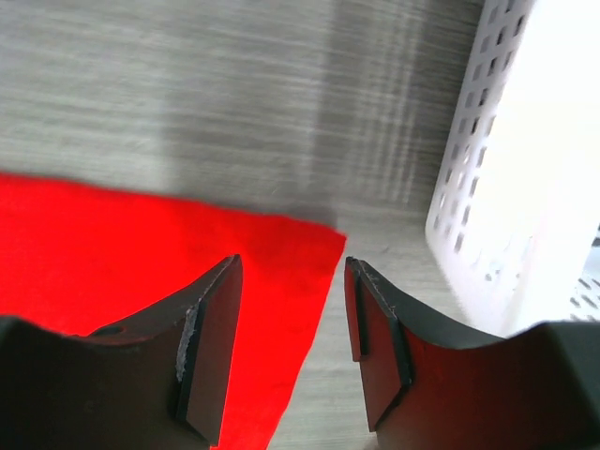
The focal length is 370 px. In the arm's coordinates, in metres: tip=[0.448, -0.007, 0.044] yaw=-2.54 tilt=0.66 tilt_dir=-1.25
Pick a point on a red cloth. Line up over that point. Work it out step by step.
Red cloth: at (92, 255)
Where the gripper would land: (284, 249)
Offset right in the picture ≈ -0.083 m
Offset up in the picture ≈ 0.003 m
Picture right, in the arm's axes = (cos(yaw), sin(yaw)) = (cos(-2.54), sin(-2.54)) = (-0.824, -0.566)
Picture up, in the arm's axes = (-sin(yaw), cos(yaw)) = (0.566, -0.824)
Move = offset right · picture right + offset up · picture up = -0.083 · (-0.824, -0.566) + 0.003 · (0.566, -0.824) = (0.070, 0.045) m
New position = tip + move = (0.448, -0.007) + (0.070, 0.045) = (0.518, 0.038) m
Distance to move = √(0.070² + 0.045²) = 0.083 m
Lined up to begin with (within 0.02 m)? 0.083 ≥ 0.02, so no
